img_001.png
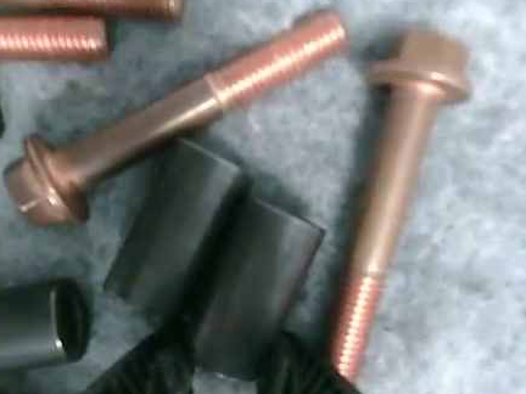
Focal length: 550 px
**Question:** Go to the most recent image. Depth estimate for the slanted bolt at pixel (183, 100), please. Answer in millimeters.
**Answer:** 117

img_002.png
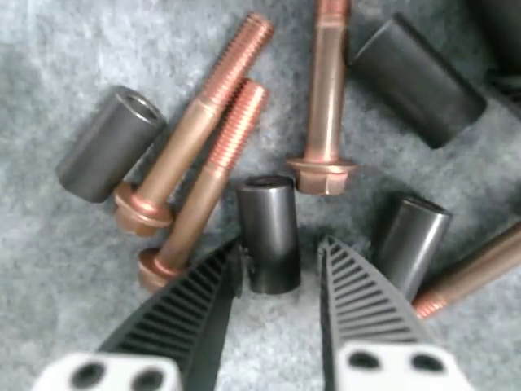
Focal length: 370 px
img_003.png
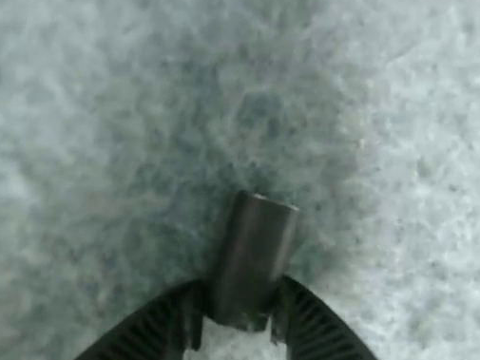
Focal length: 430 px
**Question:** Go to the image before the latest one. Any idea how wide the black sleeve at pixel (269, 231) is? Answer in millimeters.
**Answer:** 18

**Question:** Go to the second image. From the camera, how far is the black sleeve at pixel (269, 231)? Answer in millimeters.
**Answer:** 116

